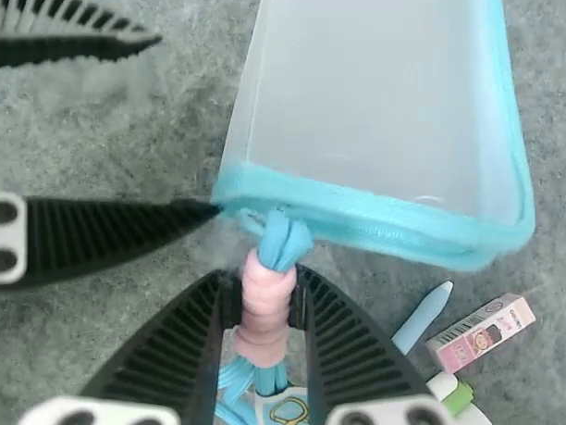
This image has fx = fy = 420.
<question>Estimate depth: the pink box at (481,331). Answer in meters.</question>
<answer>roughly 0.226 meters</answer>
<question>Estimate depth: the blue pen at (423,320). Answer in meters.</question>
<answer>roughly 0.233 meters</answer>
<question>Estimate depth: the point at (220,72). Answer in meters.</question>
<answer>roughly 0.233 meters</answer>
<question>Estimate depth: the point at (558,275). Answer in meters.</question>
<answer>roughly 0.247 meters</answer>
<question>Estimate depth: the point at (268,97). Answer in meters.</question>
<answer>roughly 0.228 meters</answer>
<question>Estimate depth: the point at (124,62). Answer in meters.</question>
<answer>roughly 0.230 meters</answer>
